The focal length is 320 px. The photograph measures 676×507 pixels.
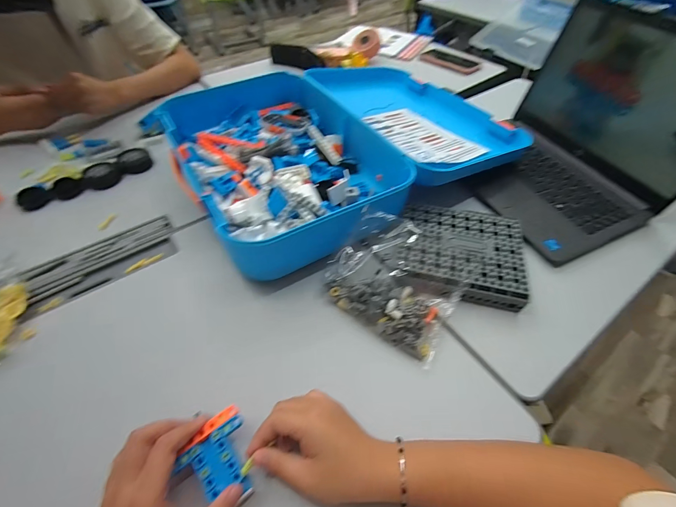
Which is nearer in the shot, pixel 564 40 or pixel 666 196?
pixel 666 196

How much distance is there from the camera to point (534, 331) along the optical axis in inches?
15.63

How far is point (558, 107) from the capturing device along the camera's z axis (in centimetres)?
58.3

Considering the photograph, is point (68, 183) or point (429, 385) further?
point (68, 183)

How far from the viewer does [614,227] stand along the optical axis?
0.49m

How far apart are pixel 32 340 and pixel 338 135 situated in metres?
0.52

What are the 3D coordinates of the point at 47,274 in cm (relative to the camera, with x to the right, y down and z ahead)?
(-38.2, 2.7, 41.5)

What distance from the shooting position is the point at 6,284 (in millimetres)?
370

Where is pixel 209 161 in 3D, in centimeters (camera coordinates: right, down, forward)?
(-21.6, -15.4, 53.2)

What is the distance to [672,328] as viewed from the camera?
1.04 m

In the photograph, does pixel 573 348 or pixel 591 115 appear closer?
pixel 573 348

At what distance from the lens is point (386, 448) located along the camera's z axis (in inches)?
10.66

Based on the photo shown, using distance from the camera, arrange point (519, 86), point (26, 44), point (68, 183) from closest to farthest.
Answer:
point (68, 183), point (26, 44), point (519, 86)

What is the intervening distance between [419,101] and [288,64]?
0.40 meters

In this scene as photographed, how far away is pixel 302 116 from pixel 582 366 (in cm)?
106.0

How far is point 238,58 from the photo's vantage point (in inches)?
90.84

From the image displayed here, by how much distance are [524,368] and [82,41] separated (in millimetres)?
994

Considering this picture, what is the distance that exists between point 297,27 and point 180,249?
2.57 m

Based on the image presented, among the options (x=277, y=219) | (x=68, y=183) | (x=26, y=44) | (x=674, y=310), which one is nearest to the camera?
(x=277, y=219)

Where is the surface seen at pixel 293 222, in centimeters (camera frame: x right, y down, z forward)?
(-6.4, -4.3, 44.8)

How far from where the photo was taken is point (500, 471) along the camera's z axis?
0.26m

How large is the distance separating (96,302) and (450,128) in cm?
65.4

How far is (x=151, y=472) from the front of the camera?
0.816ft
